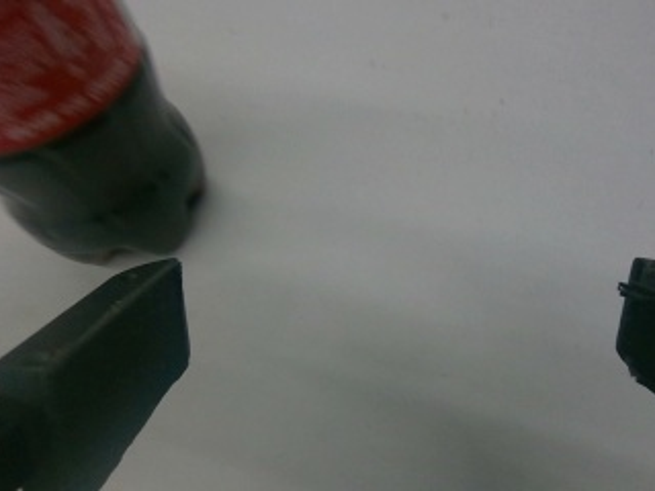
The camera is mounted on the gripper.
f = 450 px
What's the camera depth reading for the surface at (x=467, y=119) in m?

0.186

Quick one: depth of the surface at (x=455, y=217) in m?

0.162

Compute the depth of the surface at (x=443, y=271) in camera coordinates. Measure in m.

0.151

